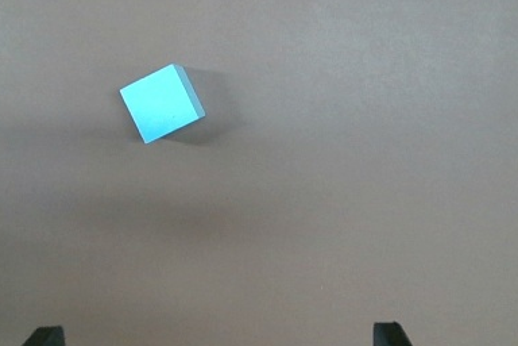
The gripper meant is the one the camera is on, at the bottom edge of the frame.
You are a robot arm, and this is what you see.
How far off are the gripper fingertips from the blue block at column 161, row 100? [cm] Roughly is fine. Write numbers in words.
thirty-seven centimetres
